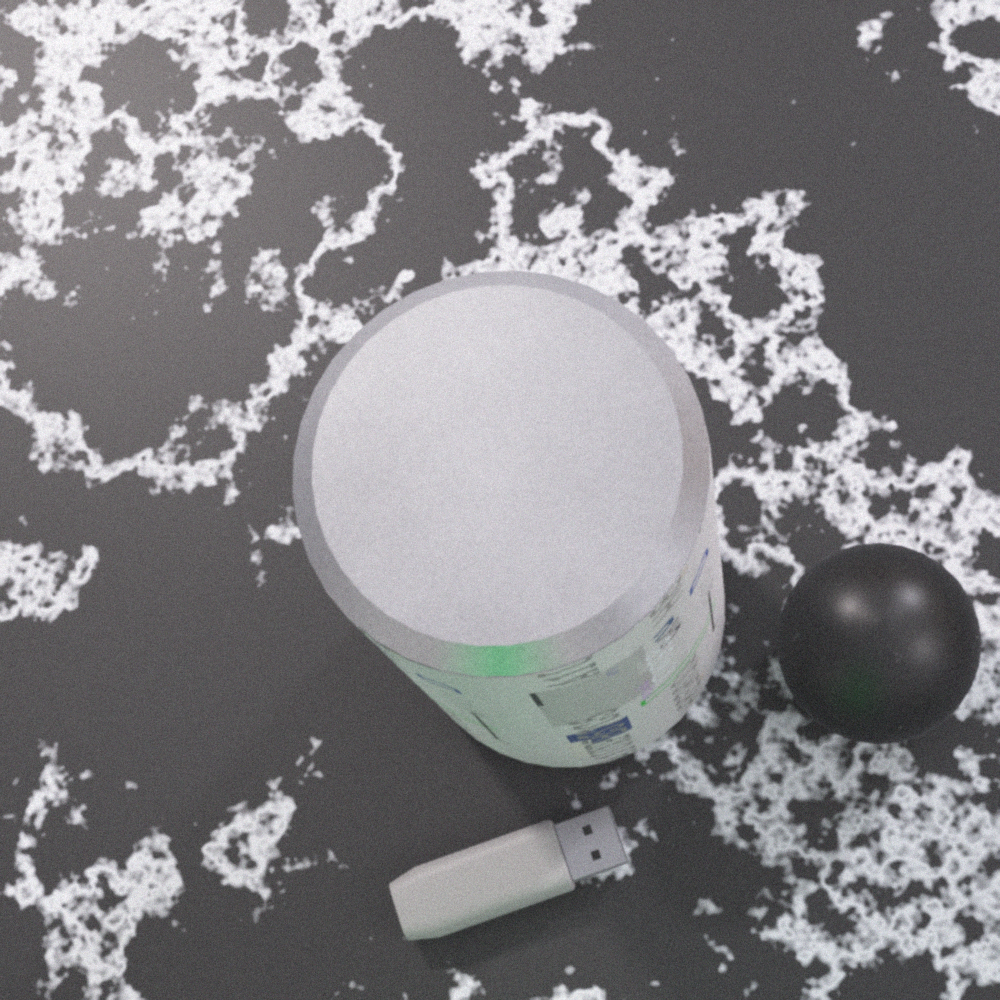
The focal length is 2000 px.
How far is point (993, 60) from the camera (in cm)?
44.6
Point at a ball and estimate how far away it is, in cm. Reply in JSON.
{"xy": [879, 643], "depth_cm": 37.7}
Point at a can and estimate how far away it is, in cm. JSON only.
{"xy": [520, 512], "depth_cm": 30.7}
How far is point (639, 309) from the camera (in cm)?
44.2
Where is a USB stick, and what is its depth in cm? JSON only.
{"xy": [505, 874], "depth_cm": 40.5}
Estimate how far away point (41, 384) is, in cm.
45.6
